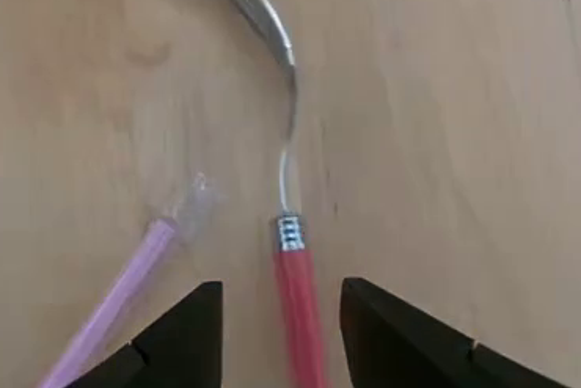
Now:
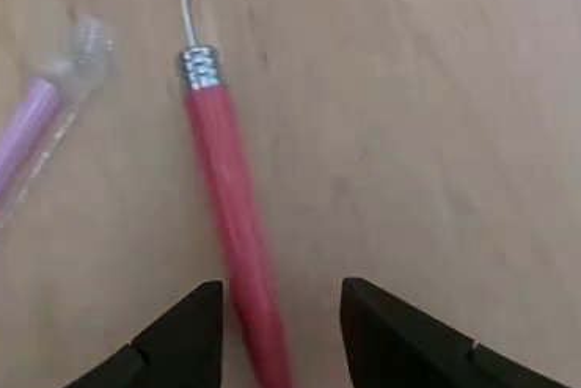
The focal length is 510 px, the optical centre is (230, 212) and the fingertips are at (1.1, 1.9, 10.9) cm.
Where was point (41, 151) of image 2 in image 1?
[156, 274]
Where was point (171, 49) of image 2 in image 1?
[266, 212]
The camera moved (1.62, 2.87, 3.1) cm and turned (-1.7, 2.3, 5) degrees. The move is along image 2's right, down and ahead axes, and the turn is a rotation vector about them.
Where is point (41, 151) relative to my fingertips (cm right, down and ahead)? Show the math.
Same point in image 1: (156, 274)
Lens distortion: small
Without the rotation = (156, 274) rotated by (1.7, -2.3, -5) degrees = (140, 266)
Shift in y = 266 - 151 = 115 px
Pixels from centre = 266 - 212 = 54 px
Depth = (focal length × move down - pixels from centre × move ahead) / shift = (510 × 2.87 - 54 × 3.1) / 115 = (1463.7 - 167.4) / 115 = 1296.3 / 115 = 11.3 cm
Right of the camera = (x - centre x) × depth / focal length = (41 - 230) × 11.3 / 510 = -4.2 cm
Down from the camera = (y - centre y) × depth / focal length = (151 - 212) × 11.3 / 510 = -1.4 cm
Offset = (right, down, depth) - fingertips = (-4.2, -1.4, 11.3) - (1.1, 1.9, 10.9) = (-5.3, -3.3, 0.4) cm
Between the fingers? no
